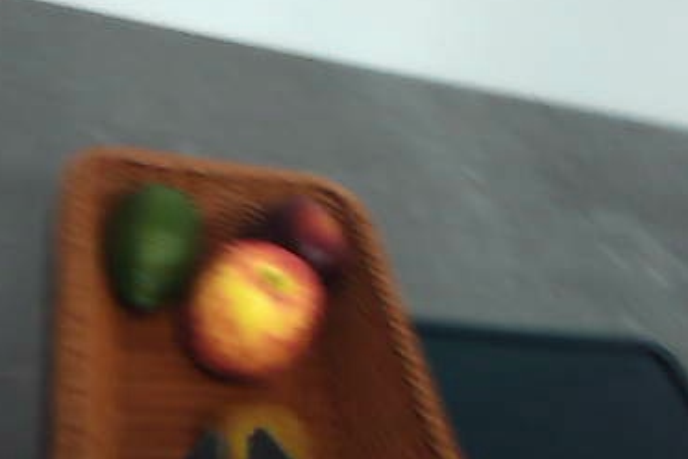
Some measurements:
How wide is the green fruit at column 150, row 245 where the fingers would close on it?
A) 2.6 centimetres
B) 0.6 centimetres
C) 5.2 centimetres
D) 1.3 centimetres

C)

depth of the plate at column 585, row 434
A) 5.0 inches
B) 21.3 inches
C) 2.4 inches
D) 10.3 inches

B)

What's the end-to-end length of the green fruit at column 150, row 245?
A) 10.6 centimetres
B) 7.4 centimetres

B)

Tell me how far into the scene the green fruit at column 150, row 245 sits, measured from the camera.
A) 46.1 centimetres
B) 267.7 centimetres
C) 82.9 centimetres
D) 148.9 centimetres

A)

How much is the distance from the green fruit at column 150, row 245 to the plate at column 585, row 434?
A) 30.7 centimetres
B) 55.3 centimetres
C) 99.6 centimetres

A)

